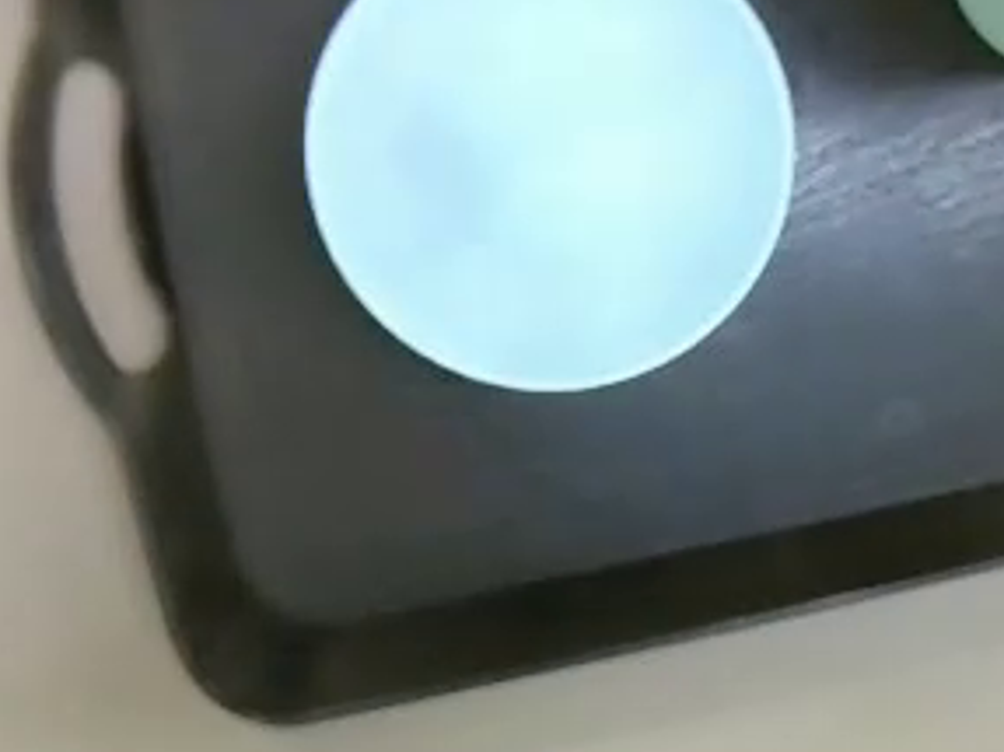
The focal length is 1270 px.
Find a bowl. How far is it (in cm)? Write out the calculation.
Pixel: (550, 131)
Opposite edges: (306, 146), (792, 146)
Apparent span = 792 - 306 = 486 px
Actual span ≈ 13.1 cm
Distance from the camera = focal length × actual span / apparent span = 1270 × 13.1 / 486 = 34.2 cm
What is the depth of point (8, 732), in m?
0.333
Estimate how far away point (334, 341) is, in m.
0.336
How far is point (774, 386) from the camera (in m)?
0.379
